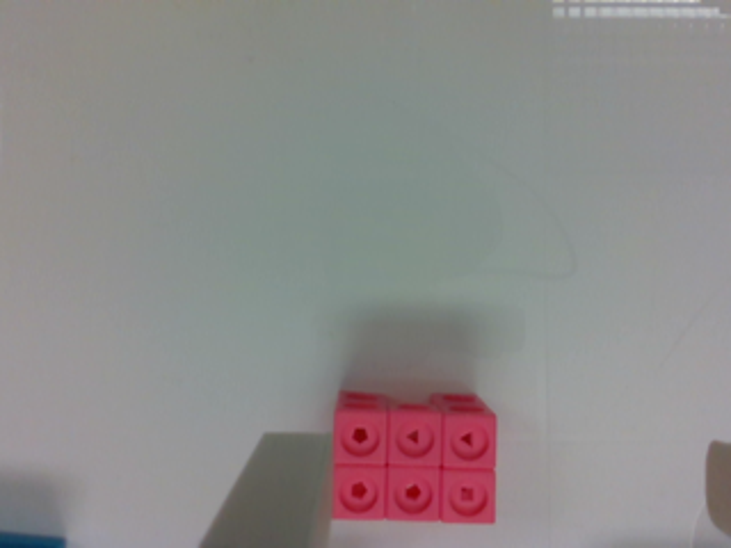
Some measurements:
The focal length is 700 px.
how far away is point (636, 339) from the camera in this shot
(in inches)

Approx. 10.9 inches

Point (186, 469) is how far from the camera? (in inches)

Approx. 10.7 inches

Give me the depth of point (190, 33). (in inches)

Approx. 11.0 inches

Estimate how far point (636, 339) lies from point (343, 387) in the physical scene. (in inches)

Approx. 4.6 inches

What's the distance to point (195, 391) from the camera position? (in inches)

Approx. 10.8 inches

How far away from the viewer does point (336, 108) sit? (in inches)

Approx. 11.0 inches

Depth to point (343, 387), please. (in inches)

Approx. 10.8 inches

